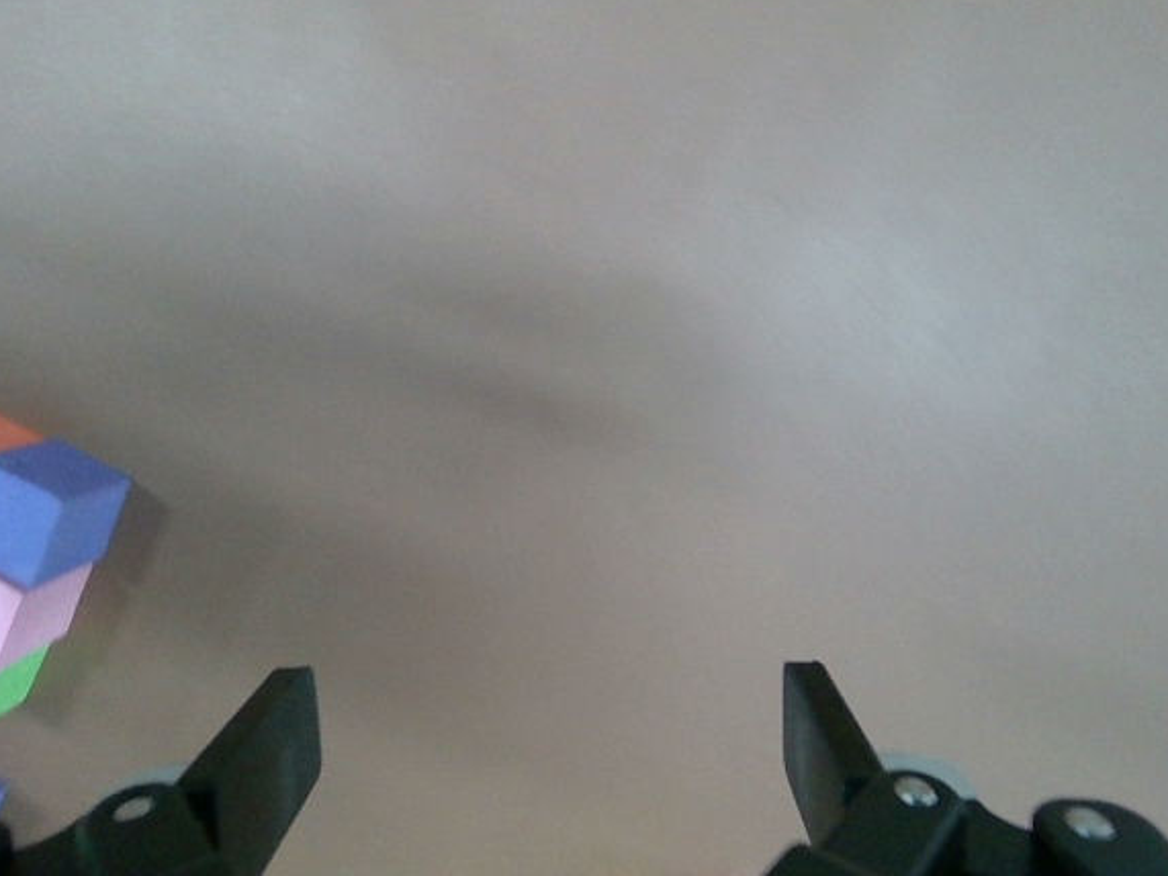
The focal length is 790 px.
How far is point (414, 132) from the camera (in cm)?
46.5
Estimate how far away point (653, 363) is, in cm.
46.5
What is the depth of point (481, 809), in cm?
51.4
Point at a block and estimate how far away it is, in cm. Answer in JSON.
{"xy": [41, 502], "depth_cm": 45.8}
